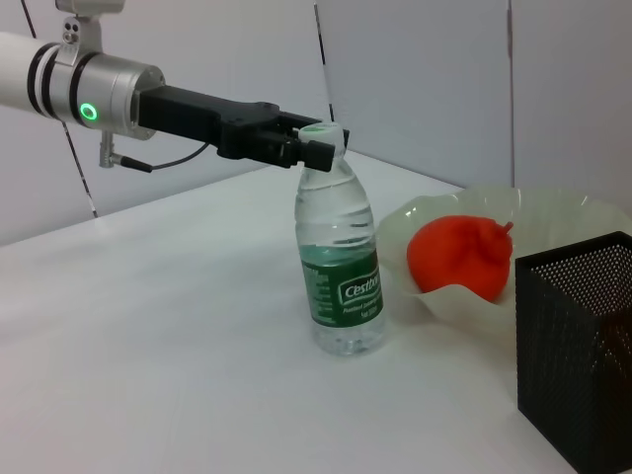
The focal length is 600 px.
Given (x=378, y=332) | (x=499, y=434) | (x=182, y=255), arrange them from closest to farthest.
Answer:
(x=499, y=434), (x=378, y=332), (x=182, y=255)

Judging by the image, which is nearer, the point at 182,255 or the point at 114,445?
the point at 114,445

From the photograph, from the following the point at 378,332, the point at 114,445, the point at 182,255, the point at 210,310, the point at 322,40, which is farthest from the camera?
the point at 322,40

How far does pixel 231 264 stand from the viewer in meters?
0.673

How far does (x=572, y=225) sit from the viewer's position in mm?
550

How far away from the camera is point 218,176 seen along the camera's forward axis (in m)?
0.962

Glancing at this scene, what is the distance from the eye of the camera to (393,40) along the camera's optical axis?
0.796m

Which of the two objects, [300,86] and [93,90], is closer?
[93,90]

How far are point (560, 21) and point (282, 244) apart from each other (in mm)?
366

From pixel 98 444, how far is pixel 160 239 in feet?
1.217

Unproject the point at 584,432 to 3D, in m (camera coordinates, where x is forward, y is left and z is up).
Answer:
(0.329, -0.142, -0.106)

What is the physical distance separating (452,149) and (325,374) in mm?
407

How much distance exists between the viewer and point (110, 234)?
811mm

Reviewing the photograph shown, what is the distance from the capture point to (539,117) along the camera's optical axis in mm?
622

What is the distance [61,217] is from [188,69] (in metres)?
0.284

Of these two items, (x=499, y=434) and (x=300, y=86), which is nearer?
(x=499, y=434)

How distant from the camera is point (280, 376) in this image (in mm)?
472

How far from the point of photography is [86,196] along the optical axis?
2.898 ft

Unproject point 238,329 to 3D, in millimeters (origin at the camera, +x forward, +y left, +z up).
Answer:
(546, 77, -83)

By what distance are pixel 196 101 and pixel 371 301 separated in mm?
197

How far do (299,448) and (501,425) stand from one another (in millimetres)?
132

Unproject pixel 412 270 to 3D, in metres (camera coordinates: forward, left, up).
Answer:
(0.511, -0.077, -0.027)

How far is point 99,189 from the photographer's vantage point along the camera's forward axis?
0.888m
